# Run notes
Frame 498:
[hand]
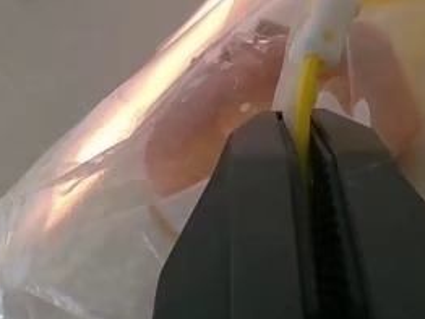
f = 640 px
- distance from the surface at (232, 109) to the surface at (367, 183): 4.3 in
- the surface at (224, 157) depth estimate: 3.2 in
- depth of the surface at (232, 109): 7.1 in
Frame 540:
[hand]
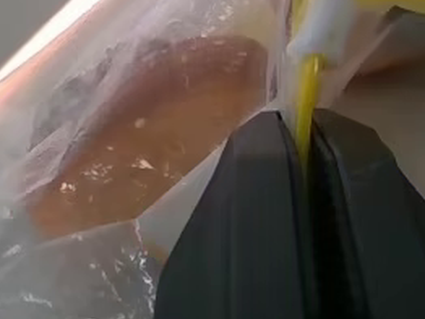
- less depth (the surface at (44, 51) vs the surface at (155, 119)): the surface at (155, 119)
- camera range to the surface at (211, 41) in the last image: 7.2 in
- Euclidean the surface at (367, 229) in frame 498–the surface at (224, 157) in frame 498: 0.8 in
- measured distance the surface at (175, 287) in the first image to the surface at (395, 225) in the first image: 0.9 in
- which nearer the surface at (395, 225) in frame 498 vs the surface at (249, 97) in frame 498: the surface at (395, 225) in frame 498
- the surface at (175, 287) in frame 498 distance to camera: 2.7 in
